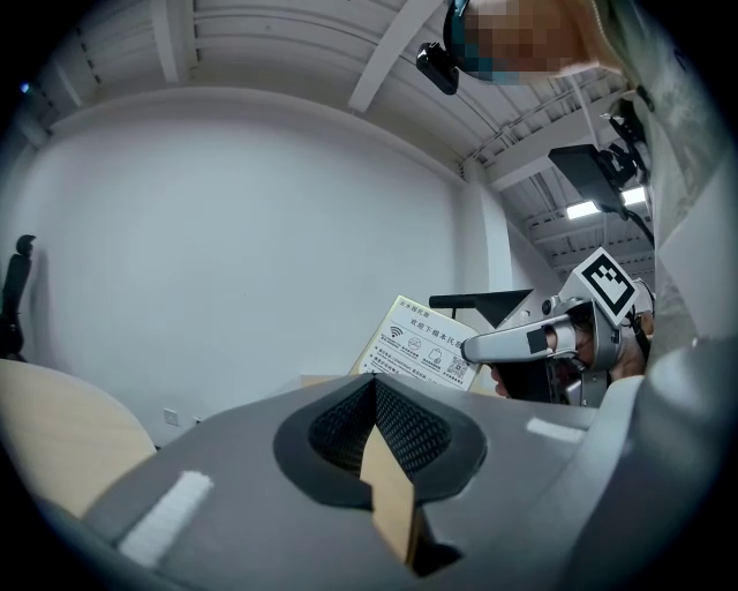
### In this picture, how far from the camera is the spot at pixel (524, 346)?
11.4cm

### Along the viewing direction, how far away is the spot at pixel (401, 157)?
129.4cm

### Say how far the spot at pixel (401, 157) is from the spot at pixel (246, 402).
209.2cm

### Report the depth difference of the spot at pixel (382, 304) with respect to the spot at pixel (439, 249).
-26.7cm

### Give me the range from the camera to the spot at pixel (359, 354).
103.1cm

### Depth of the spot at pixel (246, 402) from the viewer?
73.4cm

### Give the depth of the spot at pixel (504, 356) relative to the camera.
12.1cm

